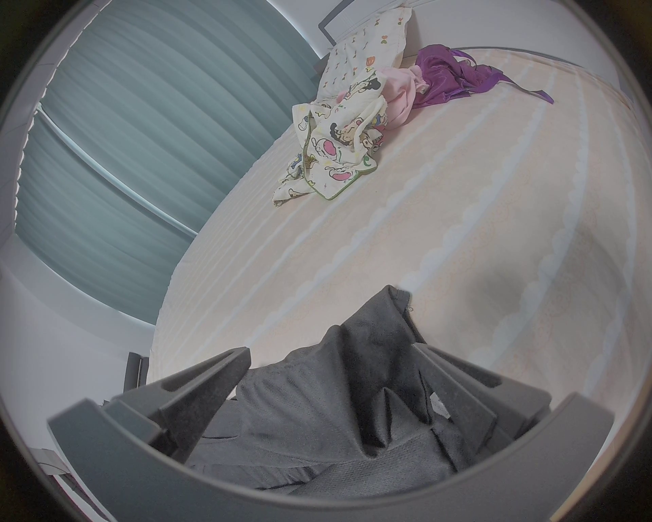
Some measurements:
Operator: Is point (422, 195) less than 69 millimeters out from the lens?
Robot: No
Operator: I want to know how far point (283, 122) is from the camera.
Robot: 1137 millimeters
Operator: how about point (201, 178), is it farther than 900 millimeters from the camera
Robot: Yes
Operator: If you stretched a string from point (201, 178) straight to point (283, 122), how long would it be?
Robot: 782 millimeters
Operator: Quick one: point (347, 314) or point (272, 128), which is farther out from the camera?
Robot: Point (272, 128)
